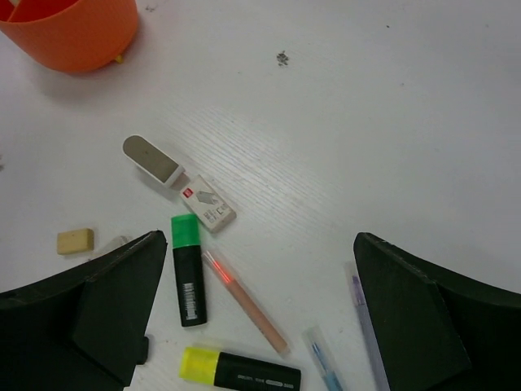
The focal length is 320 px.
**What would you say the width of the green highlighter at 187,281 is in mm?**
25 mm

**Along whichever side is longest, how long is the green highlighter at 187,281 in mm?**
103 mm

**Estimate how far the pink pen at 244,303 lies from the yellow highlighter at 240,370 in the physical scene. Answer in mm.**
55 mm

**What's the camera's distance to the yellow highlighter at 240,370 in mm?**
272 mm

